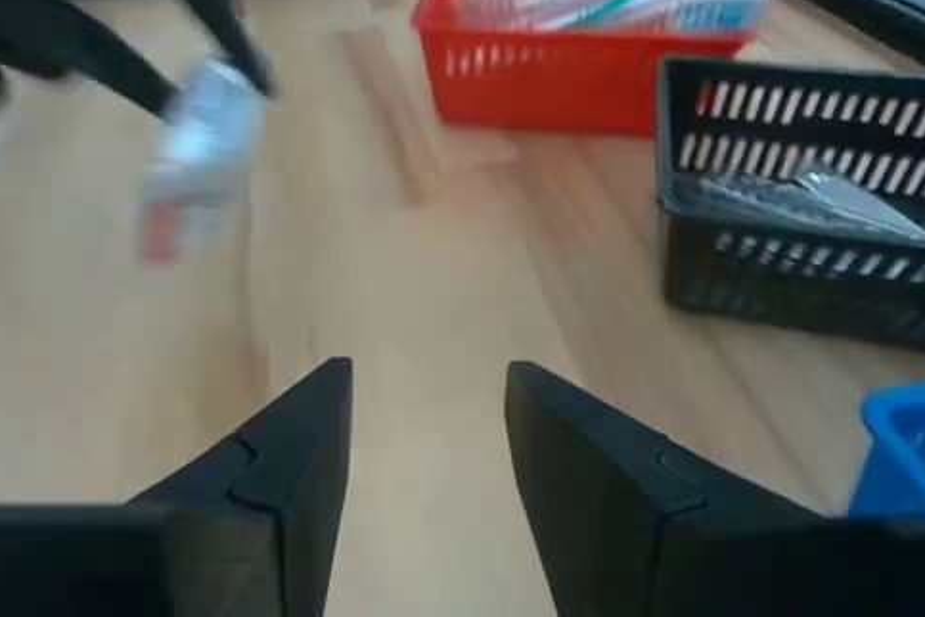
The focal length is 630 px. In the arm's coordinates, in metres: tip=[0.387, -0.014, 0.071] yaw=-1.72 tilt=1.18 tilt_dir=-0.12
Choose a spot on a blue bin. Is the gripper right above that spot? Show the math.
Blue bin: at (901, 485)
Going straight down, the gripper lands at: (440, 575)
Error right in the picture ≈ 0.094 m
Error up in the picture ≈ -0.003 m
Picture right, in the arm's axes = (cos(yaw), sin(yaw)) = (cos(-1.72), sin(-1.72)) = (-0.149, -0.989)
Picture up, in the arm's axes = (-sin(yaw), cos(yaw)) = (0.989, -0.149)
Move = error right * picture right + error up * picture up = 0.094 * (-0.149, -0.989) + (-0.003) * (0.989, -0.149) = (-0.017, -0.093) m
Target = tip + move = (0.387, -0.014) + (-0.017, -0.093) = (0.370, -0.107) m
Distance to move = sqrt((-0.017)^2 + (-0.093)^2) = 0.095 m
Lined up (within 0.02 m)? 0.095 >= 0.02, so no
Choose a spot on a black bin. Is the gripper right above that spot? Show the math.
Black bin: at (761, 119)
Going straight down, the gripper lands at: (440, 575)
Error right in the picture ≈ 0.145 m
Error up in the picture ≈ 0.169 m
Picture right, in the arm's axes = (cos(yaw), sin(yaw)) = (cos(-1.72), sin(-1.72)) = (-0.149, -0.989)
Picture up, in the arm's axes = (-sin(yaw), cos(yaw)) = (0.989, -0.149)
Move = error right * picture right + error up * picture up = 0.145 * (-0.149, -0.989) + 0.169 * (0.989, -0.149) = (0.146, -0.169) m
Target = tip + move = (0.387, -0.014) + (0.146, -0.169) = (0.533, -0.183) m
Distance to move = sqrt(0.146^2 + (-0.169)^2) = 0.223 m
Lined up (within 0.02 m)? 0.223 >= 0.02, so no
